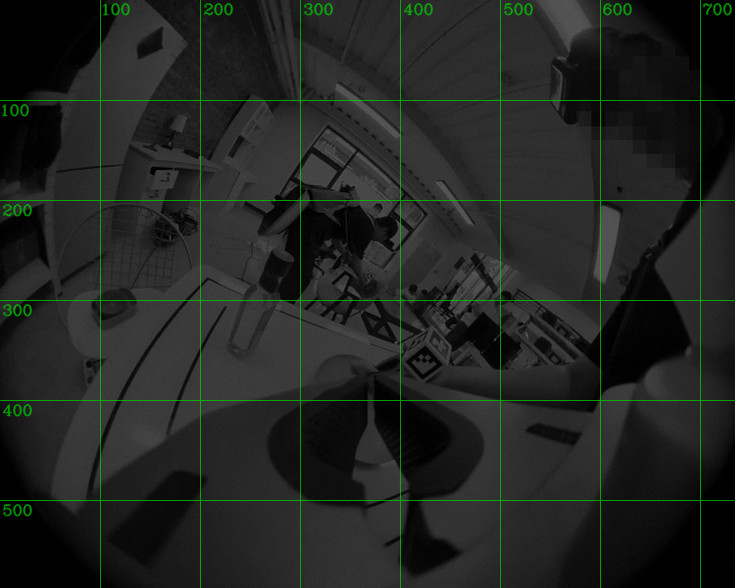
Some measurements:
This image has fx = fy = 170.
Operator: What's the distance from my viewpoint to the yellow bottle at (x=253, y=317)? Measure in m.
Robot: It's about 0.23 m away.
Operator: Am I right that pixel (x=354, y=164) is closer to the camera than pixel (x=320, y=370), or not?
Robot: Nope.
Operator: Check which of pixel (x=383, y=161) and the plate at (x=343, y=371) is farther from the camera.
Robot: My answer is pixel (x=383, y=161).
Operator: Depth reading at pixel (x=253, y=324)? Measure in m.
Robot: Estimated at 0.23 m.
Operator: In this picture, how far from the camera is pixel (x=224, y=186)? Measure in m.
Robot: Estimated at 1.91 m.
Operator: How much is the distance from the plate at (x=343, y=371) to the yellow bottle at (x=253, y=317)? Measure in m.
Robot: Around 0.25 m, point to point.
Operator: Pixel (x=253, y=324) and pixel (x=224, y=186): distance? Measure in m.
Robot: Roughly 3.06 m.
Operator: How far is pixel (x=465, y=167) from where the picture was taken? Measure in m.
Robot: Roughly 2.14 m from the viewpoint.
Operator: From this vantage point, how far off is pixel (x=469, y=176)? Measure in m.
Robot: It's about 2.23 m away.
